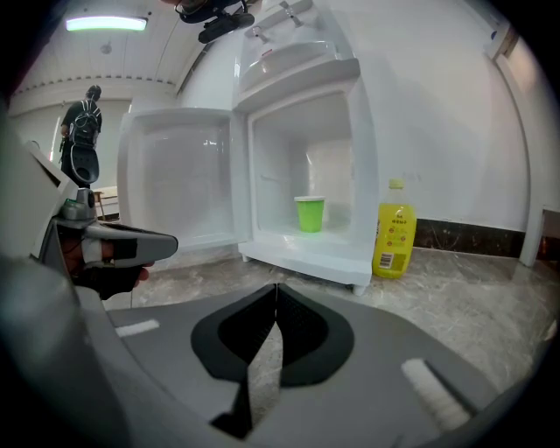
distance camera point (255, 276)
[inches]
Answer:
10.4 inches
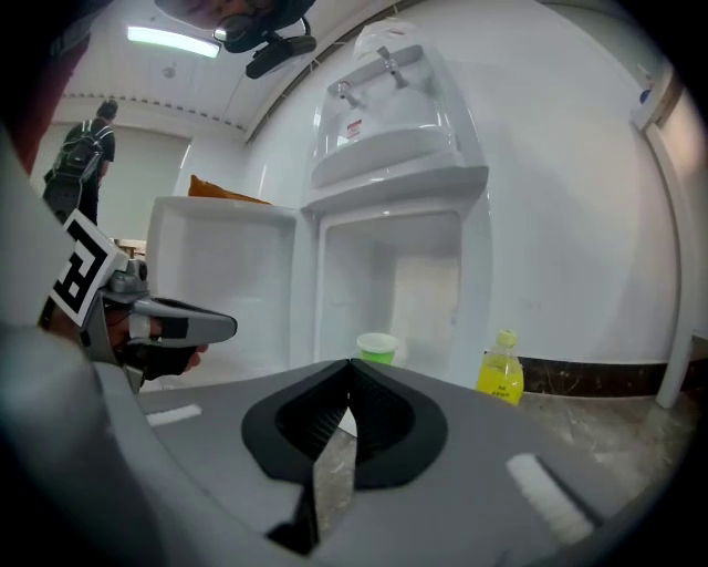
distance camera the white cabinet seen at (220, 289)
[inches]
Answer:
10.5 inches
